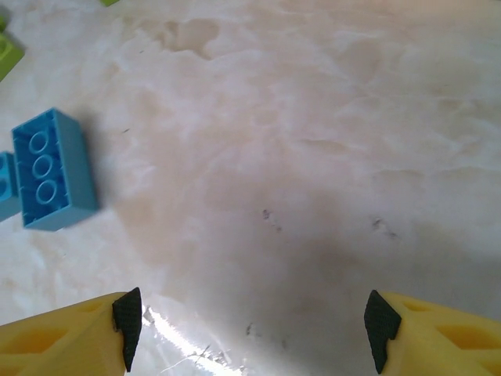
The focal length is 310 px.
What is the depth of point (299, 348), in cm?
13.8
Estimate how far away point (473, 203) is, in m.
0.134
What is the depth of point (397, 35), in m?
0.161
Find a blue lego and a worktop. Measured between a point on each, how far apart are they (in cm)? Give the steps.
Blue lego: at (53, 168), depth ≈ 17.0 cm
Worktop: at (329, 117), depth ≈ 16.0 cm
Gap across the image ≈ 15.3 cm
Depth gap = 17.0 − 16.0 = 1.0 cm
Straight-line distance = √(gap across the image² + depth gap²) = √(15.3² + 1.0²) = 15.3 cm
